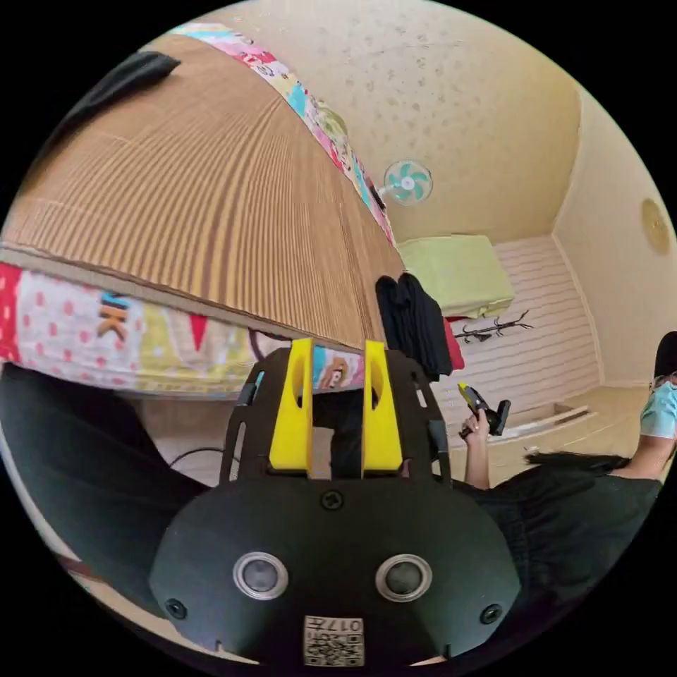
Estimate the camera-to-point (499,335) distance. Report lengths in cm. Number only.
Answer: 209
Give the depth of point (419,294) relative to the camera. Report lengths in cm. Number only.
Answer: 58
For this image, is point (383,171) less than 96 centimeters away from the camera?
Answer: Nope
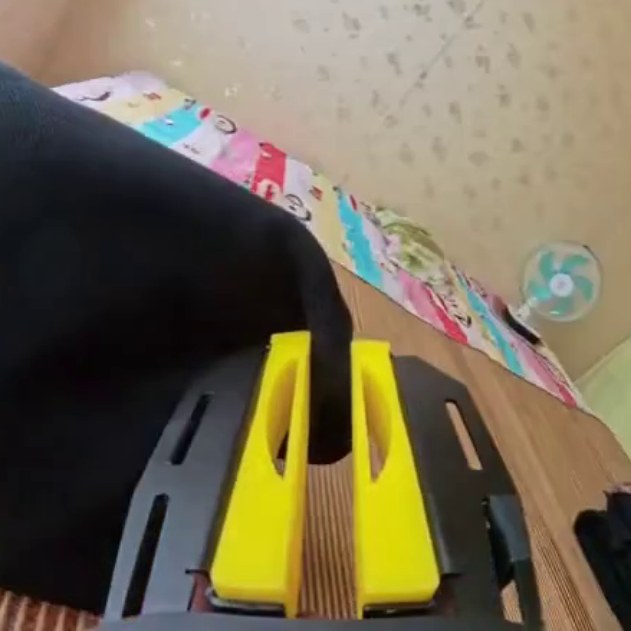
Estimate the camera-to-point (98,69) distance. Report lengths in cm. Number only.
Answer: 134
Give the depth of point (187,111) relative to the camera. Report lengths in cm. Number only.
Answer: 130
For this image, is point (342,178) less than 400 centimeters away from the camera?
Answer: Yep
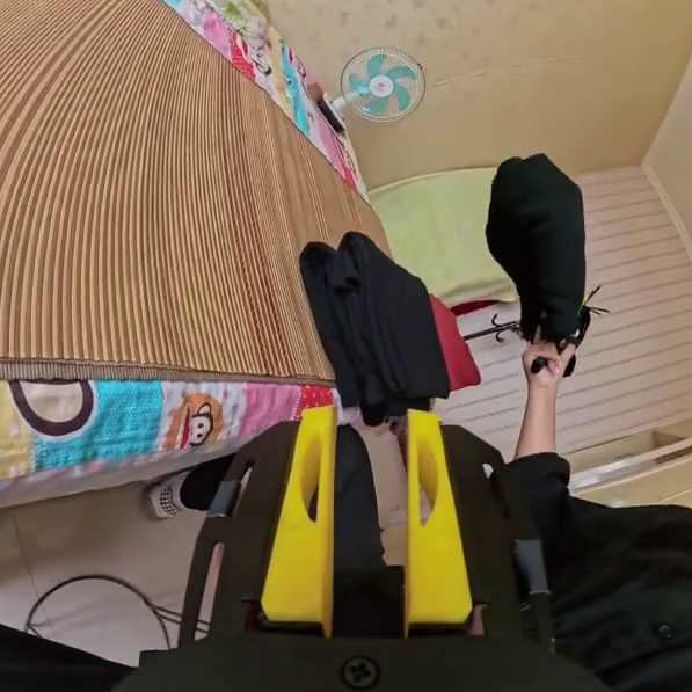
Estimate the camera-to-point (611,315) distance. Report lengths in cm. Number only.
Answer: 207
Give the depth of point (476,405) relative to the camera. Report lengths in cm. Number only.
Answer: 243
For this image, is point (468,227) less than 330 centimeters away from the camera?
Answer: Yep
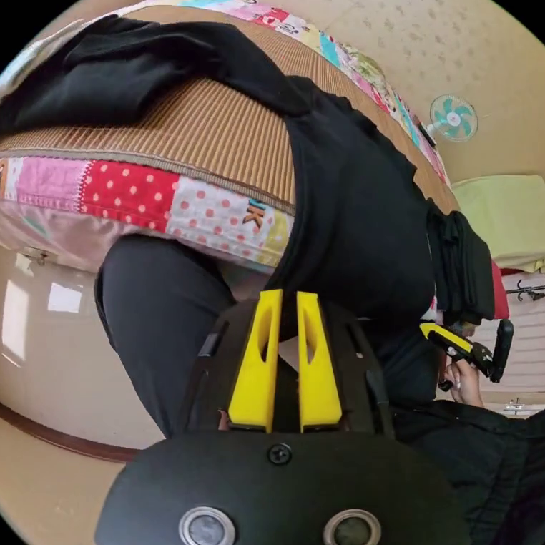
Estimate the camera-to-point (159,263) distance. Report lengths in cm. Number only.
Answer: 20
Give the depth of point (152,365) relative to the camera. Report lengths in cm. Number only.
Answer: 16
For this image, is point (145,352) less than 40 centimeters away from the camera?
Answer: Yep
